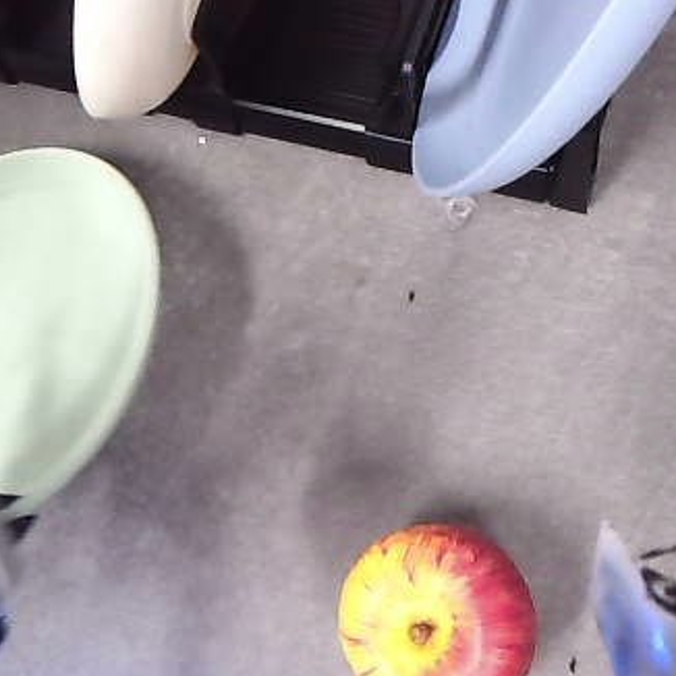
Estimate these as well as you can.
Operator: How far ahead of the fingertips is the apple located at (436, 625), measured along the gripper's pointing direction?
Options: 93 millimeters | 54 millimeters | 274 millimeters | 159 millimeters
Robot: 159 millimeters
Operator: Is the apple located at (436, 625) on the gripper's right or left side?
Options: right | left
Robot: right
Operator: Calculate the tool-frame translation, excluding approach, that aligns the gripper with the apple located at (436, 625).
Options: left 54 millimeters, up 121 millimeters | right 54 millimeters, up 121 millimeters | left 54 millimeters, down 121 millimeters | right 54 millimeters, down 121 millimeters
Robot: right 54 millimeters, down 121 millimeters
